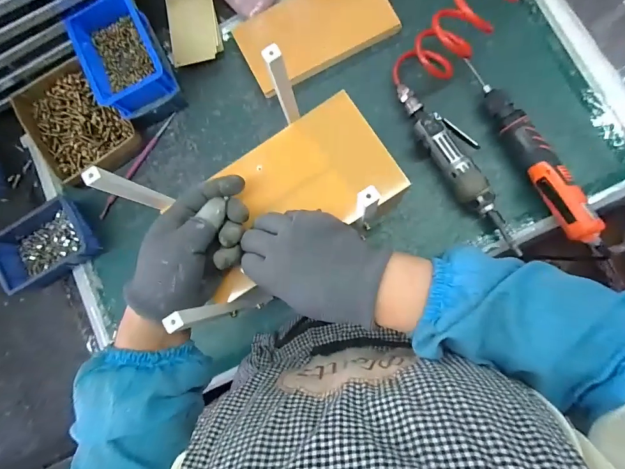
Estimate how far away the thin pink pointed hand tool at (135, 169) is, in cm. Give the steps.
Opposite edges: (173, 113), (99, 217)
Actual size parallel to the image plane ≈ 20.0 cm
Size in the image = √((173 - 99)² + (217 - 113)²) = 128 px
Focal length ≈ 360 px
Depth = focal length · actual size / size in the image = 360 · 20.0 / 128 = 56.2 cm
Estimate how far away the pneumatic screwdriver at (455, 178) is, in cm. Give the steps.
Opposite edges: (405, 85), (517, 256)
Actual size parallel to the image plane ≈ 27.9 cm
Size in the image = √((517 - 405)² + (256 - 85)²) = 204 px
Depth = focal length · actual size / size in the image = 360 · 27.9 / 204 = 49.2 cm
